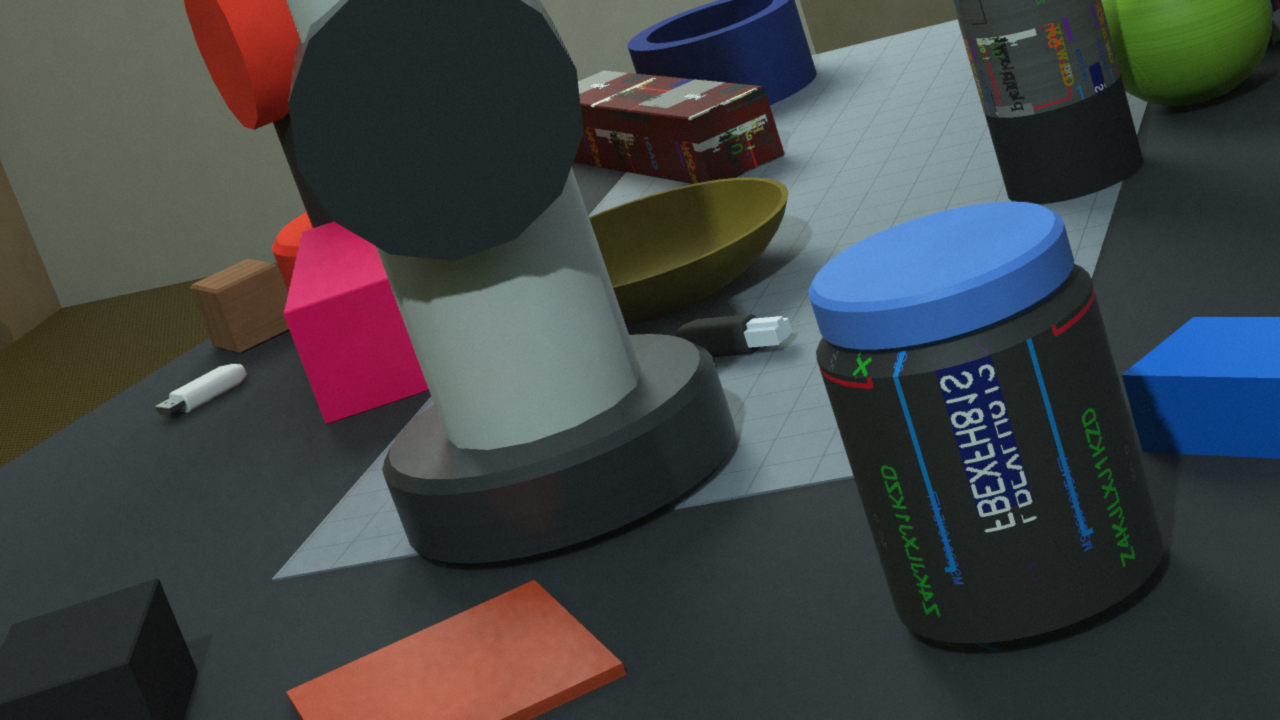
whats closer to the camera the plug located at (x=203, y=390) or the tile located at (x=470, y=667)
the tile
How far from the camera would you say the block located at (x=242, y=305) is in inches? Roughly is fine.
48 inches
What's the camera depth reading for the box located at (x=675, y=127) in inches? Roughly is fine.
49 inches
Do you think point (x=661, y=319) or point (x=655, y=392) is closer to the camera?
point (x=655, y=392)
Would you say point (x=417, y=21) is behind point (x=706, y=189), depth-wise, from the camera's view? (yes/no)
no
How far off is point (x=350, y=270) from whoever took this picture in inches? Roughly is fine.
43 inches
